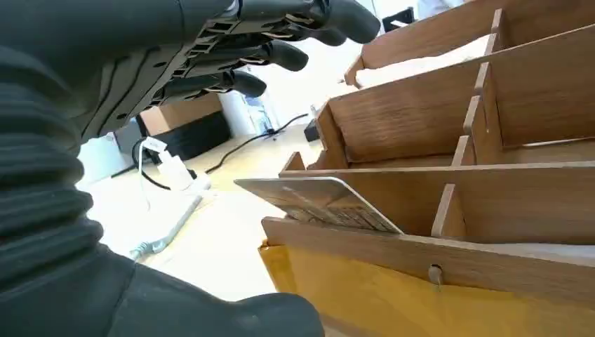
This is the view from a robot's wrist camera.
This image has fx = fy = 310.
1. camera to pixel (458, 27) distance pls
Answer in mm.
Roughly 232 millimetres from the viewpoint.
2. What is the true 3D distance from pixel (389, 60) to pixel (458, 27)? Answer in mm.
The distance is about 59 millimetres.
3. depth from camera for pixel (582, 78)
Answer in mm.
Roughly 158 millimetres from the viewpoint.
4. Calculate the distance from pixel (559, 48) to pixel (582, 78). Answer in mm.
approx 20 millimetres
5. which of pixel (389, 60) and pixel (496, 86) does the camera see from farther away
Farther: pixel (389, 60)
6. How much distance separates the camera from pixel (527, 82)? Answer in mm.
About 170 millimetres.
7. Please determine whether pixel (559, 48) is closer to the camera than pixel (384, 48). True or false?
True.
8. Any idea how far pixel (496, 86) is from pixel (527, 82)? Answer in mm.
Close to 15 millimetres.
